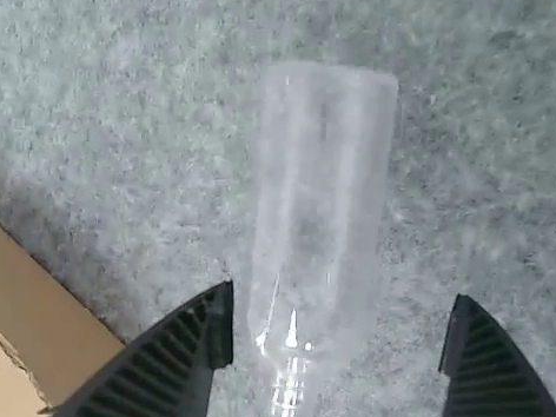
Which one is more in the foreground, the point at [297, 204] or the point at [449, 288]? Tell me briefly.
Looks like the point at [449, 288].
In this photo, does the point at [64, 397] lie less than 48 centimeters from the point the shot was taken from? (yes/no)
yes
Is the point at [483, 58] more distant from the camera than 30 centimeters? (yes/no)
no
From where the camera is, is the point at [251, 15] the more distant one compared to the point at [483, 65]? (yes/no)
yes
Compute the depth of the point at [351, 197] in camera coordinates. A rough figure will do. Answer in a sentence.
It's about 19 centimeters away.
Between the point at [351, 197] and the point at [251, 15], how far is it? A rough figure will do. Tell me briefly.
Close to 8 centimeters.
